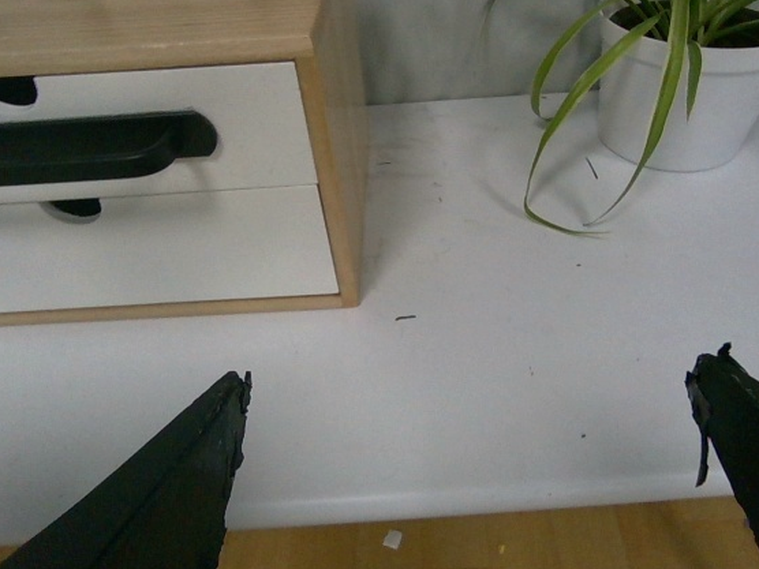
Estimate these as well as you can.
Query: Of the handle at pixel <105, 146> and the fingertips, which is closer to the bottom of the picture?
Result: The fingertips.
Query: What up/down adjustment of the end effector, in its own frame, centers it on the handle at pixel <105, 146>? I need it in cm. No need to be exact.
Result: Down 3 cm.
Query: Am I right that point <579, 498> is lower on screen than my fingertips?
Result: Yes.
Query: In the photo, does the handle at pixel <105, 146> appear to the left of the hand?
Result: Yes
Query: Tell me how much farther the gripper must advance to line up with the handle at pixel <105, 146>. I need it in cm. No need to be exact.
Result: Roughly 21 cm.
